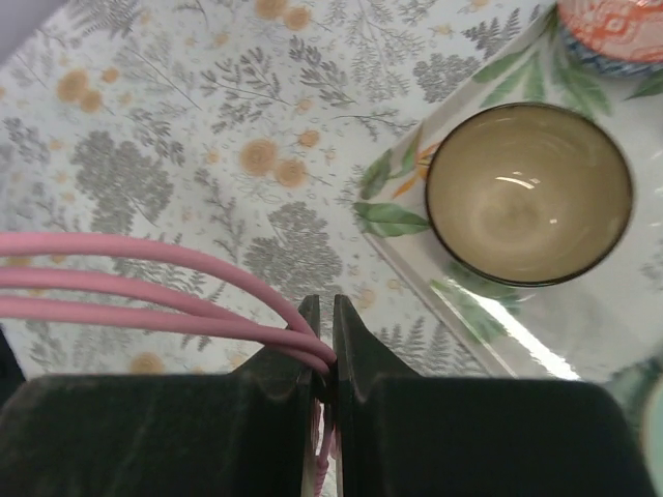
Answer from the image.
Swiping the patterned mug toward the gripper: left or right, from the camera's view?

Left

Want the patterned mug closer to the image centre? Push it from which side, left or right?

Right

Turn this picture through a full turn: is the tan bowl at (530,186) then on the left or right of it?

Right

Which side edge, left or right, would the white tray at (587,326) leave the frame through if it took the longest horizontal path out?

Left

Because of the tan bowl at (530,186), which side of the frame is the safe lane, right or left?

Left

